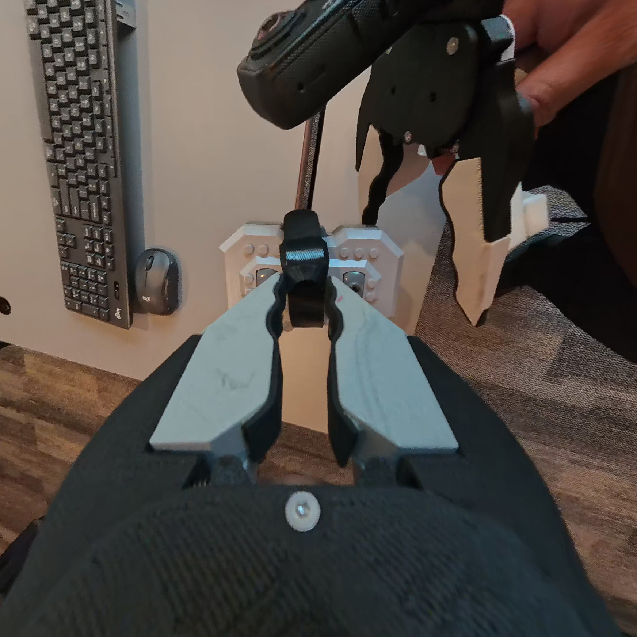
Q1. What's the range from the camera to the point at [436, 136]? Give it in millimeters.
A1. 144

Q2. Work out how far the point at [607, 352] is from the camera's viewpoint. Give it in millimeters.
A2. 1048

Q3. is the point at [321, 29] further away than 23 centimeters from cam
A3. No.

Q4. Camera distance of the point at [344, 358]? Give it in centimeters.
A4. 8.7

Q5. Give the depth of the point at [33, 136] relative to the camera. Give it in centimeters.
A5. 39.0

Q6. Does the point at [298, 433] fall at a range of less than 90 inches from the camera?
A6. Yes.

